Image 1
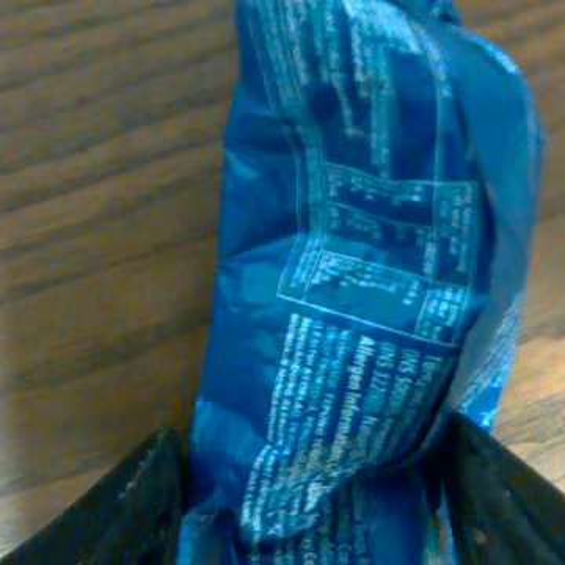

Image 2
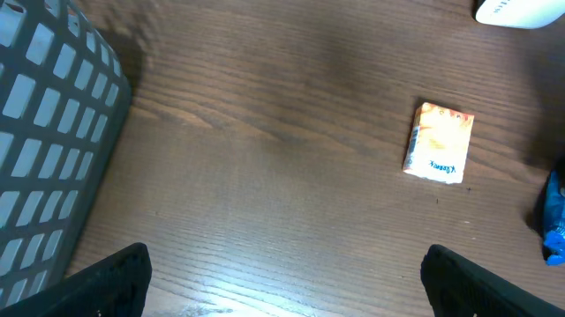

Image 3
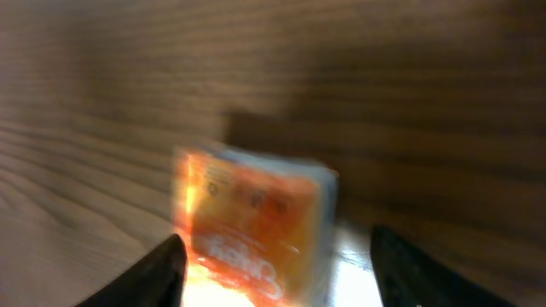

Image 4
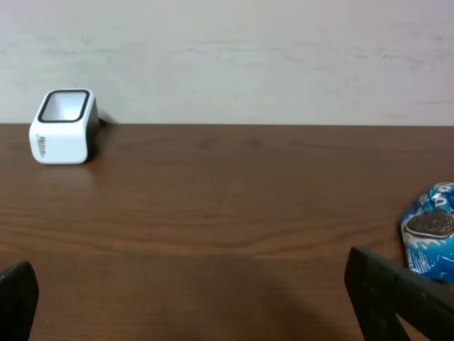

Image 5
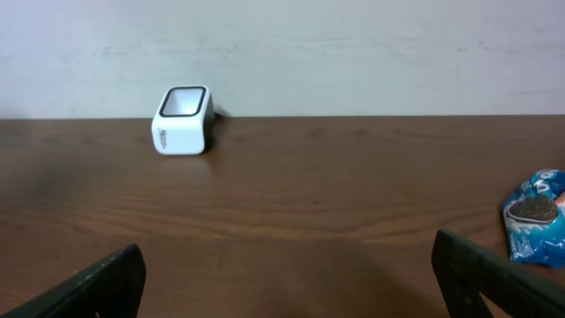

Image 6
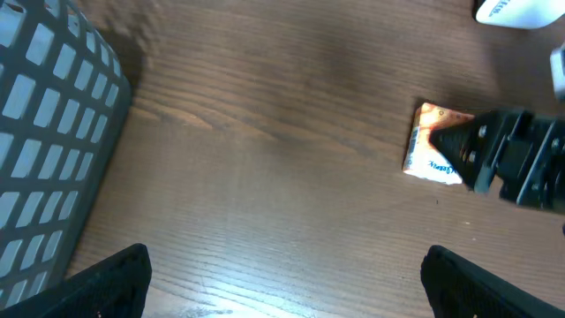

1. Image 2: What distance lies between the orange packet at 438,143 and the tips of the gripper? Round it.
Distance from the claw tips to the orange packet at 438,143 is estimated at 26 centimeters.
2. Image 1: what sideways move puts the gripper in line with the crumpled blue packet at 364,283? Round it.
The left/right displacement of the crumpled blue packet at 364,283 relative to the tool tip is 1 centimeter to the right.
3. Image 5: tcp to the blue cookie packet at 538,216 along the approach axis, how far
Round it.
Along the gripper's pointing direction, the blue cookie packet at 538,216 lies ahead of the fingertips by 17 centimeters.
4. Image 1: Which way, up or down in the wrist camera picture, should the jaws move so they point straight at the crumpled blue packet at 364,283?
In image space, the end effector points at the crumpled blue packet at 364,283 after moving up.
